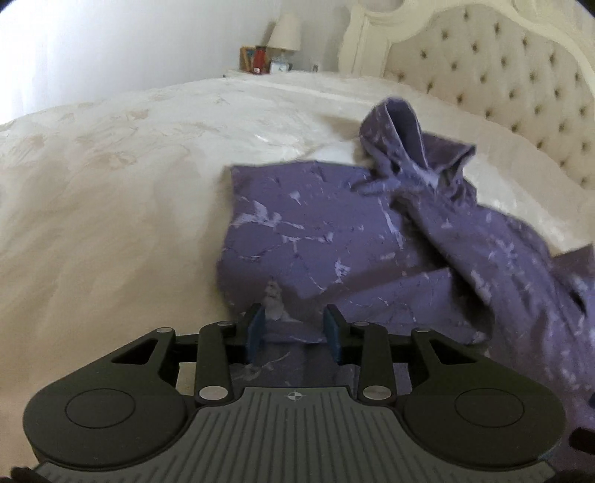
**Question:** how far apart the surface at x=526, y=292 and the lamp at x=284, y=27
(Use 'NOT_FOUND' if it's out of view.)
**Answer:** Approx. 1.647 meters

